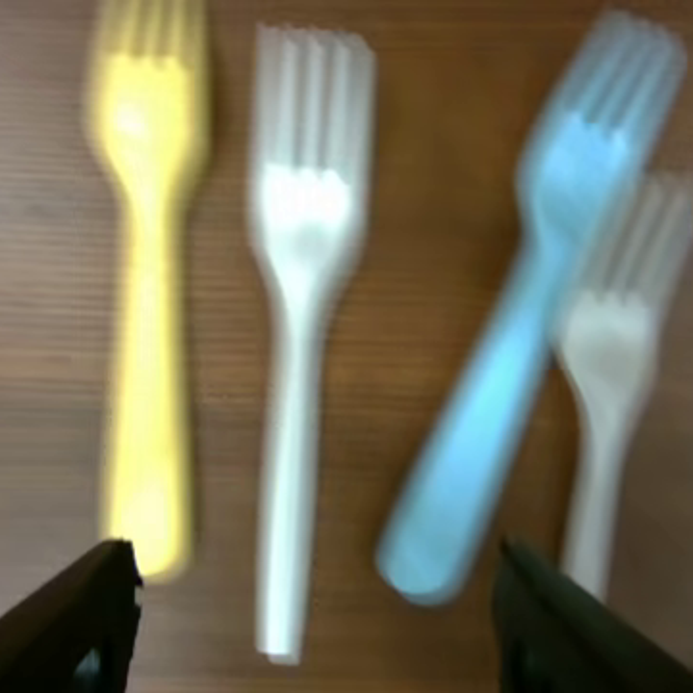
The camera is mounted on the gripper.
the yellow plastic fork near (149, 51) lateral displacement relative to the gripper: 4.2 centimeters to the left
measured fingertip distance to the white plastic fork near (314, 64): 12.9 centimeters
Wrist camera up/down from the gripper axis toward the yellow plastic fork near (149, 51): up
